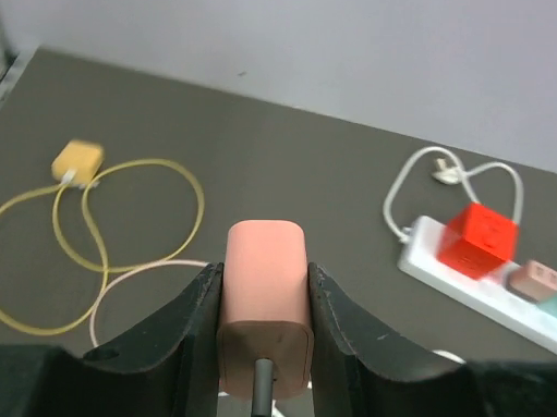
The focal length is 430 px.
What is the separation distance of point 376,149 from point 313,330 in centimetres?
54.9

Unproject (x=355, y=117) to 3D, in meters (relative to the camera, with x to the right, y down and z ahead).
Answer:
(0.117, -0.139, 0.656)

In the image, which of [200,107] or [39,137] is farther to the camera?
[200,107]

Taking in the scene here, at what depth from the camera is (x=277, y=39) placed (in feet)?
1.820

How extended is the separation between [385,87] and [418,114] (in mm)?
74

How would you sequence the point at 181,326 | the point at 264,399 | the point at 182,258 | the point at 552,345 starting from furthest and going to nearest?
the point at 552,345 → the point at 182,258 → the point at 264,399 → the point at 181,326

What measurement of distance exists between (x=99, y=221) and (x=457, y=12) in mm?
479

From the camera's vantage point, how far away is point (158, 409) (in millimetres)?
61

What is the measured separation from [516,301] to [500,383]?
570 millimetres

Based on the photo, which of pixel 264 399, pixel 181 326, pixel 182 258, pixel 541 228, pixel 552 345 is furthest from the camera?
pixel 541 228

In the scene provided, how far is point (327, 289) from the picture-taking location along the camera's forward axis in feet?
0.382

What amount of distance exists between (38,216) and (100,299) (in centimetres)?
12.7

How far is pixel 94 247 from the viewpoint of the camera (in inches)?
18.36

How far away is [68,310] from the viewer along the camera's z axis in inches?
16.80

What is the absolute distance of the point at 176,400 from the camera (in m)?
0.073

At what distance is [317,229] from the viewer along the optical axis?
1.794 feet

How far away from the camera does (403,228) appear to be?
574 millimetres

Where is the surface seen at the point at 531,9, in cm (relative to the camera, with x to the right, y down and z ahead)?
(28.4, -22.4, 49.0)

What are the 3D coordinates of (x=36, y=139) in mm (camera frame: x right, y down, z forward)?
(-303, -86, 520)

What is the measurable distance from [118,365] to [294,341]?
6.2 centimetres

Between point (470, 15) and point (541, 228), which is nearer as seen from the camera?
point (470, 15)

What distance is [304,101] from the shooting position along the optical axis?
64.0 centimetres

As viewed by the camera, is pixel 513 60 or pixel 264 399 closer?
pixel 264 399
